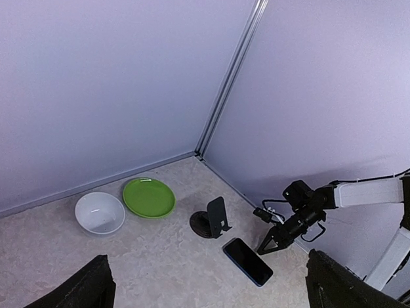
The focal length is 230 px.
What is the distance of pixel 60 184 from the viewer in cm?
53.7

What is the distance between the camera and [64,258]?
0.405 m

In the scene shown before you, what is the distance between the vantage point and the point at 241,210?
0.742 meters

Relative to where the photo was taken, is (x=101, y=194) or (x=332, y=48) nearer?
(x=101, y=194)

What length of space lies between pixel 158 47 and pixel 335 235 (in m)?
0.792

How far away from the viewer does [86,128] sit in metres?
0.512

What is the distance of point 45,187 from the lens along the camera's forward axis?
0.503 metres

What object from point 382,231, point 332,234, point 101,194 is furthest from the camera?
point 332,234

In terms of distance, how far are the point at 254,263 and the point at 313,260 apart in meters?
0.549

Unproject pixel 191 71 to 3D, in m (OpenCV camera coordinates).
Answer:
(-0.039, -0.246, 0.661)

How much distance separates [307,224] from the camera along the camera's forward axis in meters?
0.549

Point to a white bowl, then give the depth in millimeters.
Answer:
(98, 213), 510 millimeters

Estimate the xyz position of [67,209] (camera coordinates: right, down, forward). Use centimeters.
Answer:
(-35.1, 14.2, 50.8)

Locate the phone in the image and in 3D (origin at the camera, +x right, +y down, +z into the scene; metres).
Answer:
[247, 260], at (0.112, 0.287, 0.571)

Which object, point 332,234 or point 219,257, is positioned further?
point 332,234

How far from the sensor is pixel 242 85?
31.17 inches

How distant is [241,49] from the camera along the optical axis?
738 millimetres

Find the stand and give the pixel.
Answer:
(214, 220)

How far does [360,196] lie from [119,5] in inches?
26.34

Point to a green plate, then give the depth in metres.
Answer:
[148,198], 0.640 metres

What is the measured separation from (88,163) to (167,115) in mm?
278
